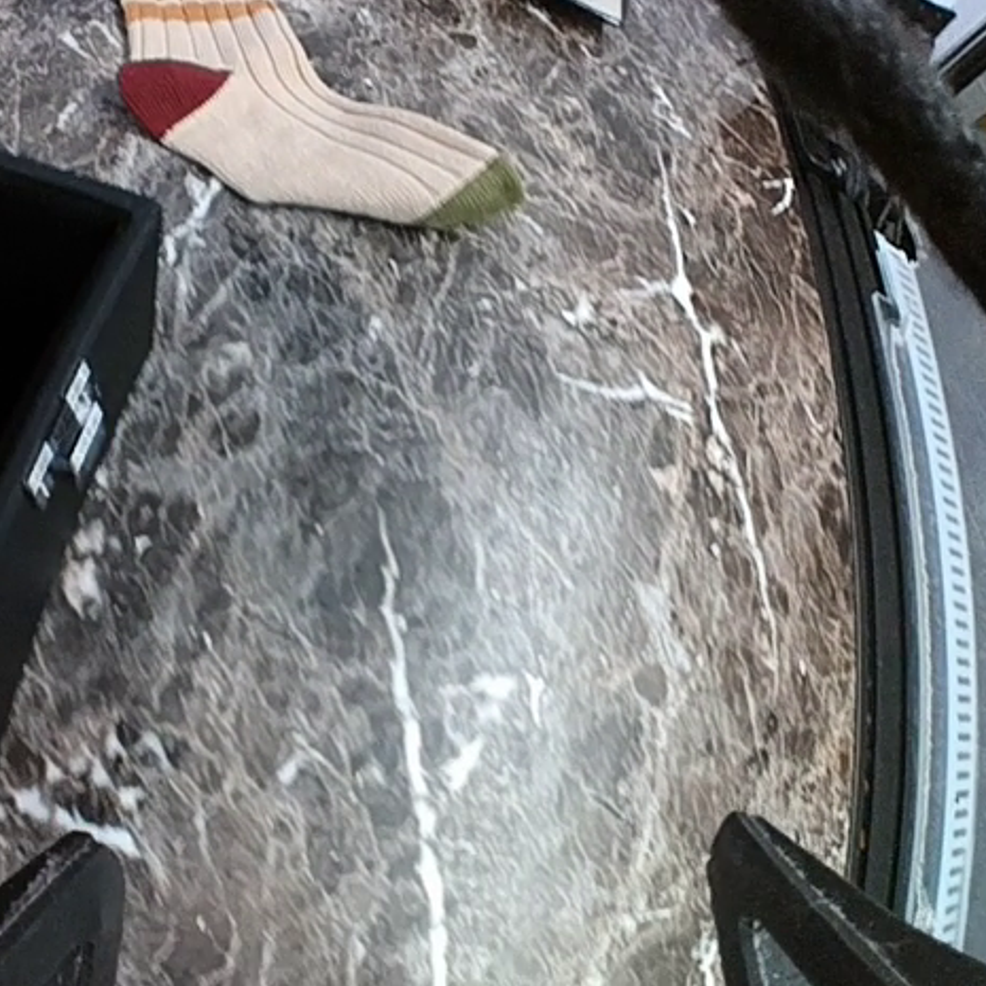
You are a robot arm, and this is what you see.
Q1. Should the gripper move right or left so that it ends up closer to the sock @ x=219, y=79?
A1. left

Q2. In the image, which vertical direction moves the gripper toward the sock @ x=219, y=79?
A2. up

